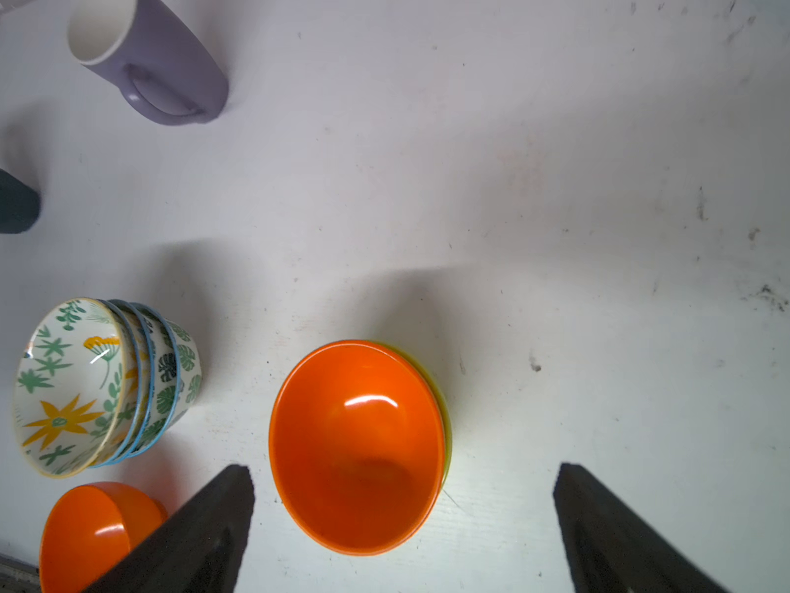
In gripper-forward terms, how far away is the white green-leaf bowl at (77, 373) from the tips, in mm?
I'd say 159mm.
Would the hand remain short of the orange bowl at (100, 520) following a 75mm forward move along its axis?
Yes
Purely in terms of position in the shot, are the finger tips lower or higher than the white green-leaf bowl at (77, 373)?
The finger tips are lower in the shot.
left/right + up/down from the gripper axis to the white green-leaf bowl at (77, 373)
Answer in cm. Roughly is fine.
Shift 28cm to the left and 9cm down.
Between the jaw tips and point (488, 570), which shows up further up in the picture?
The jaw tips are further up in the picture.
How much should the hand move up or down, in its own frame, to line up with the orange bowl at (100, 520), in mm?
Go 222mm down.
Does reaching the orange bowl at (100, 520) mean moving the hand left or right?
Left, I think.
